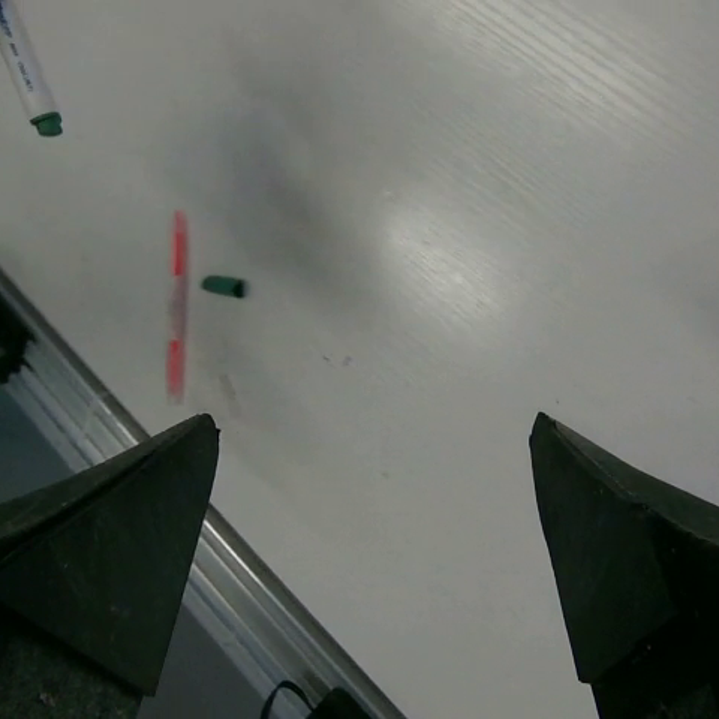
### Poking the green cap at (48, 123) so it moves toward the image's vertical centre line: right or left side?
Left.

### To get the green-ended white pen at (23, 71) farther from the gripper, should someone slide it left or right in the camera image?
Left.

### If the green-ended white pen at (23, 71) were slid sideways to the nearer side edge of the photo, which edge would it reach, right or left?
Left.

